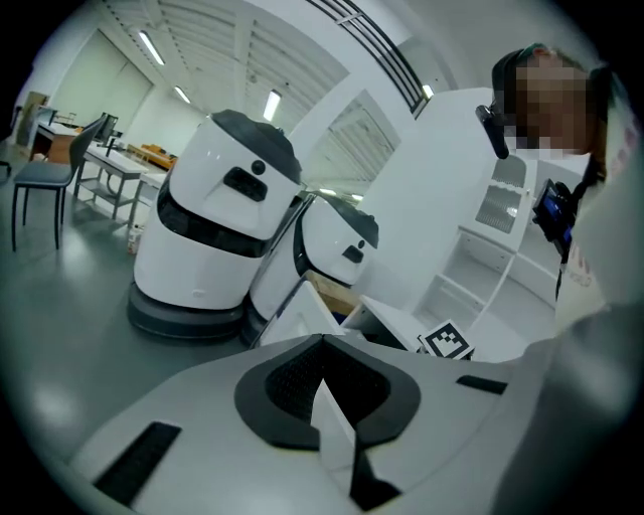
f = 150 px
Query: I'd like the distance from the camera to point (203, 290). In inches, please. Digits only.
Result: 21.7
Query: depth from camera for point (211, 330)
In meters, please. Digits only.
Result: 0.606
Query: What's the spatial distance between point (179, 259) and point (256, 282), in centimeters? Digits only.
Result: 50.1
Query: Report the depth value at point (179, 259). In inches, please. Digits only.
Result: 17.5
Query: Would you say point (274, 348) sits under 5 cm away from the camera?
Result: nope
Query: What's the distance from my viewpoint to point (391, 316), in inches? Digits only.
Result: 17.1
